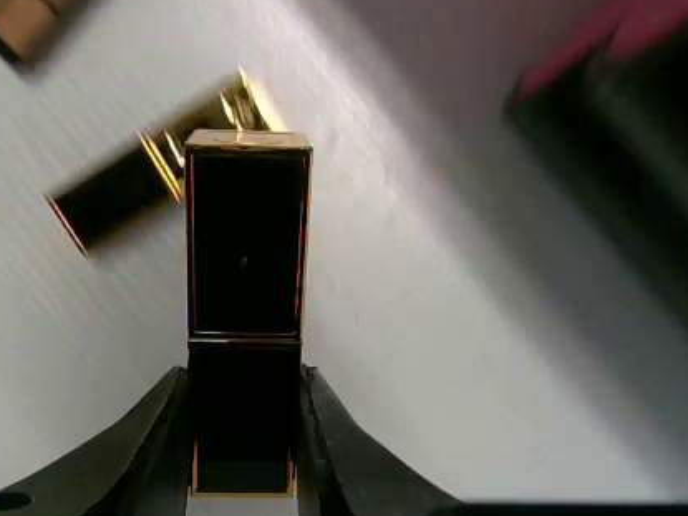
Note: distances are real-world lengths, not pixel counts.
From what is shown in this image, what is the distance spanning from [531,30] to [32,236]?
0.184 meters

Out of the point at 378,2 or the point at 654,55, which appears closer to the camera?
the point at 654,55

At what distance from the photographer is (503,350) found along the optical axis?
0.240 m

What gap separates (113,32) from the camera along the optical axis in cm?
21.5

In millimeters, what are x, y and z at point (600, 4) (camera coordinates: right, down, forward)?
(83, -82, 228)

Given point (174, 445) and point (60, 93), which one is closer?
point (174, 445)

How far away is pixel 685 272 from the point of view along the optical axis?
0.189 metres

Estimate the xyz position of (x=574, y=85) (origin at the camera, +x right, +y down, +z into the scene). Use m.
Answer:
(0.058, -0.043, 0.174)

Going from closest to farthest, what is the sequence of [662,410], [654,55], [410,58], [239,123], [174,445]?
[174,445] → [654,55] → [239,123] → [410,58] → [662,410]

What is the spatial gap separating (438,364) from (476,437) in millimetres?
32

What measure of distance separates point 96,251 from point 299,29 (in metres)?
0.103

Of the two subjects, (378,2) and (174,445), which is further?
(378,2)

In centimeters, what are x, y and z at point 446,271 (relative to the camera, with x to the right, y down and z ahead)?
(3.6, 0.5, 23.5)

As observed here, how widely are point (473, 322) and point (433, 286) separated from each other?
0.020 metres

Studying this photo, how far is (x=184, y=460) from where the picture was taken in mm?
122

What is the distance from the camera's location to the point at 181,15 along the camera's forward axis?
0.217m

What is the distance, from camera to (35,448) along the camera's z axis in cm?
22.9

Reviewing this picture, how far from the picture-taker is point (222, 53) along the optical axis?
0.720 feet

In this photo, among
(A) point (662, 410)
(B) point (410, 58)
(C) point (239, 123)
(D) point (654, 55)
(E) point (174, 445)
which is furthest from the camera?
(A) point (662, 410)

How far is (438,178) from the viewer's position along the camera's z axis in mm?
231

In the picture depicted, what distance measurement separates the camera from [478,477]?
245 mm

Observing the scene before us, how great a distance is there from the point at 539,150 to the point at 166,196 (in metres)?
0.115

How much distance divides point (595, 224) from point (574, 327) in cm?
3.7
